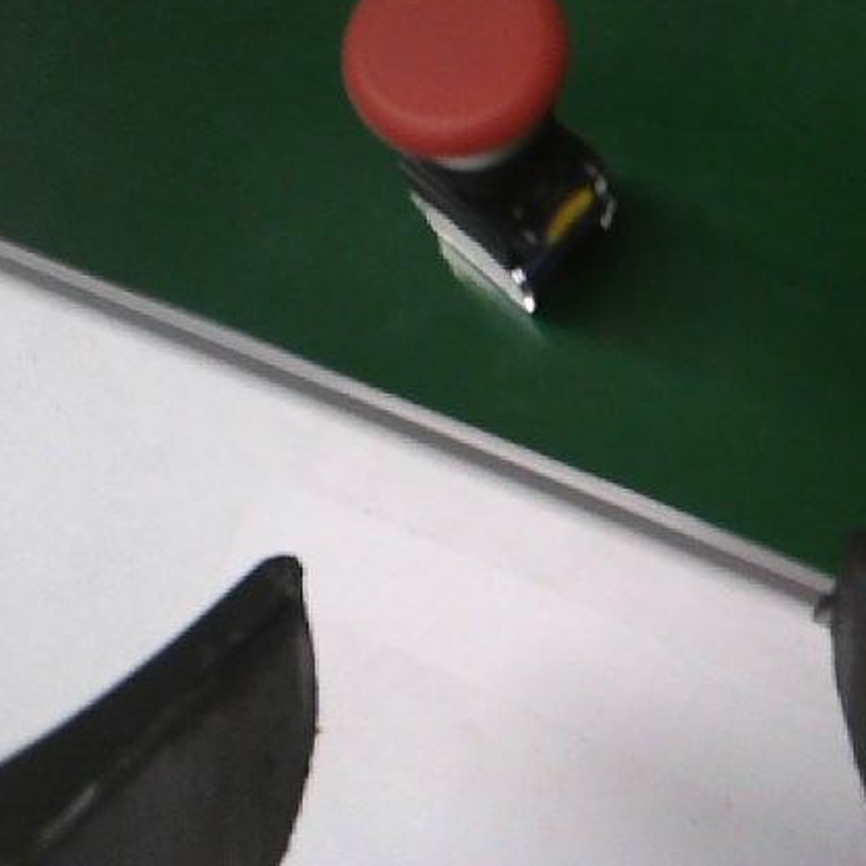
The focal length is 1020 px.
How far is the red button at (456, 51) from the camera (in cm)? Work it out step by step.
Physical size ≈ 3.6 cm
Endpoints: (342, 51), (566, 51)
Apparent size = 566 - 342 = 224 px
Distance = focal length * physical size / apparent size = 1020 * 3.6 / 224 = 16.4 cm
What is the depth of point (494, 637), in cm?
28.1
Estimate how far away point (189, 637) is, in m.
0.09
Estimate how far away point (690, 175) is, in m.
0.24
